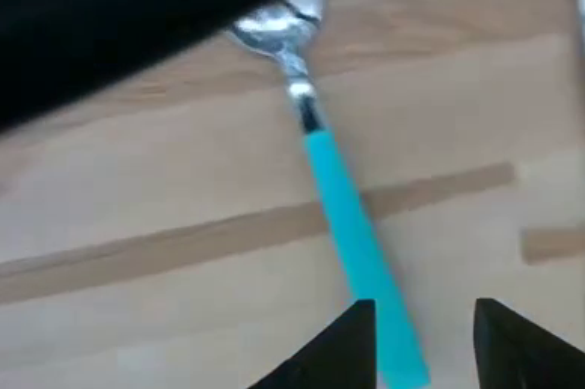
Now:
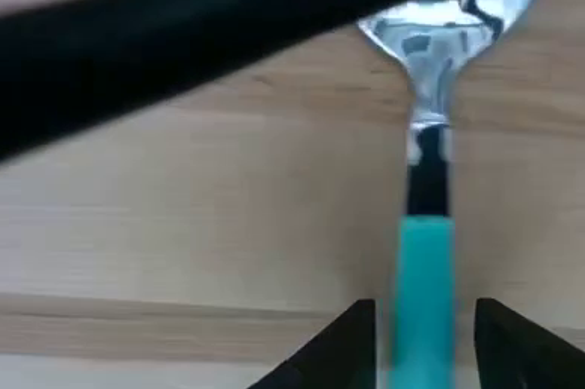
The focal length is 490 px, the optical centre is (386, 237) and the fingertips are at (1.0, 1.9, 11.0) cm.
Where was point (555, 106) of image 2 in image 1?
[354, 50]
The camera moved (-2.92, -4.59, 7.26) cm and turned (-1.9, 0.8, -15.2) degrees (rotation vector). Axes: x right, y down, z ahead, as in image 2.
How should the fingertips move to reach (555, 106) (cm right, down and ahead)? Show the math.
In image 1: (354, 50)
Lens distortion: small
Corrected for the turn = (354, 50) rotated by (1.9, -0.8, 15.2) degrees = (400, 28)
Parallax in x = 400 - 555 = -155 px
Pixels from centre = 400 - 386 = 14 px
Depth = (focal length * move right - pixels from centre * move ahead) / parallax = (490 * (-2.92) - 14 * 7.26) / (-155) = (-1430.8 - 101.64) / (-155) = -1532.44 / (-155) = 9.9 cm
Right of the camera = (x - centre x) * depth / focal length = (555 - 386) * 9.9 / 490 = 3.4 cm
Down from the camera = (y - centre y) * depth / focal length = (106 - 237) * 9.9 / 490 = -2.6 cm
Offset = (right, down, depth) - fingertips = (3.4, -2.6, 9.9) - (1.0, 1.9, 11.0) = (2.4, -4.5, -1.1) cm
Between the fingers? no
